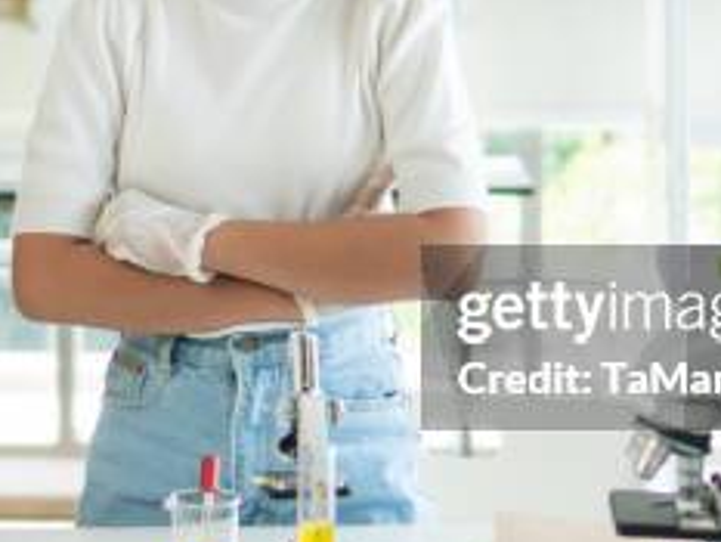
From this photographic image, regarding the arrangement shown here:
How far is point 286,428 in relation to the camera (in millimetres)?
2453

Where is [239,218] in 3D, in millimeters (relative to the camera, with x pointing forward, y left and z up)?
(2541, 122, 53)

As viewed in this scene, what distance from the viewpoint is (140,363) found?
8.32 ft

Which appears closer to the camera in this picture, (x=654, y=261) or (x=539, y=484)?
(x=539, y=484)

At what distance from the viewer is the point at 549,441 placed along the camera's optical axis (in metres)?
3.81

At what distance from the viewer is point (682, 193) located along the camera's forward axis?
5390 mm

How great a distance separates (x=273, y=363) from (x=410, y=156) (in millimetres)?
259

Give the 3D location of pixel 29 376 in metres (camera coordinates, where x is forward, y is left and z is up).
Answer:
(6.14, 0.81, -0.26)

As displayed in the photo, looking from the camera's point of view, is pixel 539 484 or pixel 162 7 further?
pixel 539 484

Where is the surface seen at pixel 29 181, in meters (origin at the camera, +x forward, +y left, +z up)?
(2.57, 0.34, 0.09)

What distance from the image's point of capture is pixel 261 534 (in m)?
2.40

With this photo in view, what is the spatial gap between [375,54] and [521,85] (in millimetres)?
3353

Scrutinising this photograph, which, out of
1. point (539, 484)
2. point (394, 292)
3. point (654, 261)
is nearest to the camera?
point (394, 292)

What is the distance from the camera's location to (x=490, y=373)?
3.71 m

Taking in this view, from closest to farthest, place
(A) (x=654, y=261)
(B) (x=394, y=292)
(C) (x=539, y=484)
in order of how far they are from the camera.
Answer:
(B) (x=394, y=292) < (C) (x=539, y=484) < (A) (x=654, y=261)

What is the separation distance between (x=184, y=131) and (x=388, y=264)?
0.26 meters

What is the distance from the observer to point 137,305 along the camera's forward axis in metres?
2.51

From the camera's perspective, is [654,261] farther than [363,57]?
Yes

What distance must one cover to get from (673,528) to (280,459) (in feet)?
1.84

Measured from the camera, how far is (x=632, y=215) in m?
6.04

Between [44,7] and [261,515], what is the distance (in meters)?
3.23

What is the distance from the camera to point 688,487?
205 cm

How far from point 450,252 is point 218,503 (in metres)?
0.44
